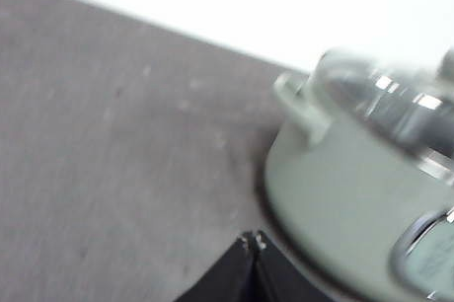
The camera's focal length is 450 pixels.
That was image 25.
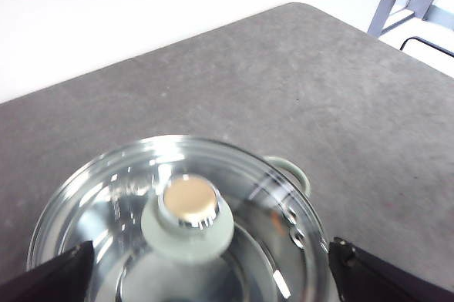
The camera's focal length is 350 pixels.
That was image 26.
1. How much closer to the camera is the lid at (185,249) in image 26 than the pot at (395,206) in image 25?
74 mm
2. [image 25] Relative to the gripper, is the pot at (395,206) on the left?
No
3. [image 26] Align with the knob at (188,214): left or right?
Left
